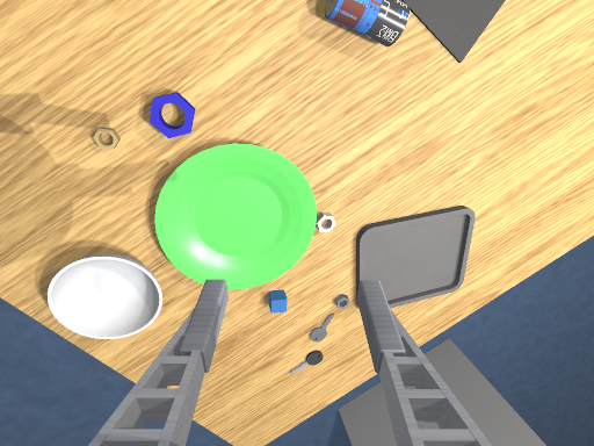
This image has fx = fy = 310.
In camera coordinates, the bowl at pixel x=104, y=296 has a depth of 321 millimeters.
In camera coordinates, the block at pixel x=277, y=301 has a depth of 360 millimeters.
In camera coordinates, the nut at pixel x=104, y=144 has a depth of 262 millimeters.
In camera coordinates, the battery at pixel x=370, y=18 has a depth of 247 millimeters.
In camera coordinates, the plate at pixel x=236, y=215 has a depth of 319 millimeters.
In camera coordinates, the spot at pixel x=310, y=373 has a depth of 453 millimeters.
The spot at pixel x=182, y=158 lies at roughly 287 millimeters from the camera.
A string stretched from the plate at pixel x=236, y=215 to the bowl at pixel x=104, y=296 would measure 159 millimeters.
